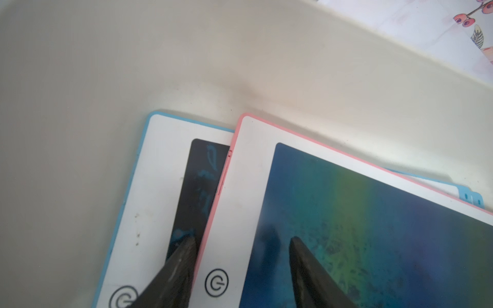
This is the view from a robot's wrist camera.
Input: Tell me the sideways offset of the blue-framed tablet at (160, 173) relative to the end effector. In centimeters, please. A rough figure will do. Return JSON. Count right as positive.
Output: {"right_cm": -5}
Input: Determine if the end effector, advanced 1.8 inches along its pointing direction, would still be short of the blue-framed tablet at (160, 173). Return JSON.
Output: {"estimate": false}
